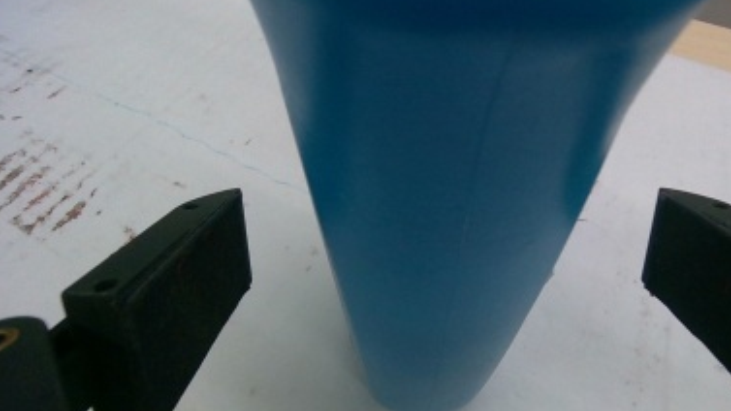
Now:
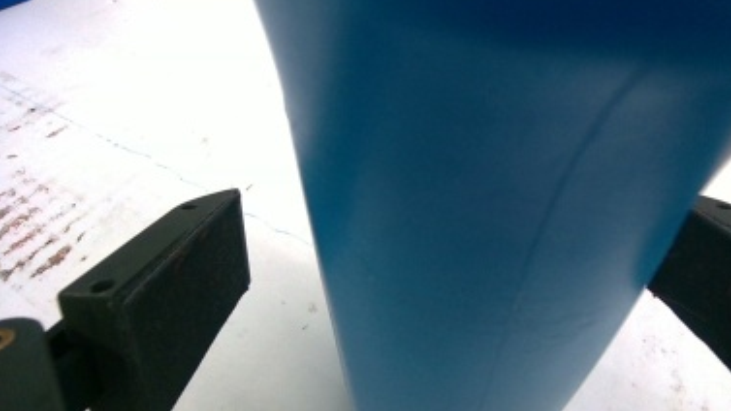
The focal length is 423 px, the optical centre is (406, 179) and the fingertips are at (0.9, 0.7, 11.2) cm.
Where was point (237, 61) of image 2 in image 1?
[228, 15]
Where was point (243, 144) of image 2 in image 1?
[239, 99]
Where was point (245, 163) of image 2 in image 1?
[243, 117]
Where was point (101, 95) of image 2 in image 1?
[96, 55]
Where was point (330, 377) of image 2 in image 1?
[333, 312]
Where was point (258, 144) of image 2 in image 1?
[254, 99]
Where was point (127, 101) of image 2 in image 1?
[122, 60]
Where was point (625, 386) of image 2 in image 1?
[598, 313]
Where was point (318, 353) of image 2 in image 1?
[322, 291]
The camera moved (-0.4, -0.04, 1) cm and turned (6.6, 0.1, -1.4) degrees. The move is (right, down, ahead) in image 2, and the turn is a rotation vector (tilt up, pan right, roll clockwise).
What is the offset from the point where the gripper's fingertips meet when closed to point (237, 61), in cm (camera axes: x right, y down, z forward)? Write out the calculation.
Same point in image 1: (228, 15)
Lens distortion: small
With the camera's turn undone = (228, 15) rotated by (-6.6, -0.1, 1.4) degrees = (237, 65)
Disparity in y = 65 - 61 = 4 px, too small to triangulate
Depth ≈ 29.4 cm
Right of the camera = (x - centre x) × depth / focal length = (237 - 406) × 29.4 / 423 = -11.7 cm
Down from the camera = (y - centre y) × depth / focal length = (61 - 179) × 29.4 / 423 = -8.2 cm
Offset = (right, down, depth) - fingertips = (-11.7, -8.2, 29.4) - (0.9, 0.7, 11.2) = (-12.6, -8.9, 18.2) cm
Would the fingertips close on that exact spot? no
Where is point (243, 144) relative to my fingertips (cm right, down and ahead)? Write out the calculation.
Same point in image 1: (239, 99)
Lens distortion: small
With the camera's turn undone = (239, 99) rotated by (-6.6, -0.1, 1.4) degrees = (242, 145)
Disparity in x = 242 - 243 = -1 px, too small to triangulate
Depth ≈ 23.5 cm
Right of the camera = (x - centre x) × depth / focal length = (243 - 406) × 23.5 / 423 = -9.1 cm
Down from the camera = (y - centre y) × depth / focal length = (144 - 179) × 23.5 / 423 = -1.9 cm
Offset = (right, down, depth) - fingertips = (-9.1, -1.9, 23.5) - (0.9, 0.7, 11.2) = (-10.0, -2.6, 12.3) cm
Would the fingertips close on that exact spot? no
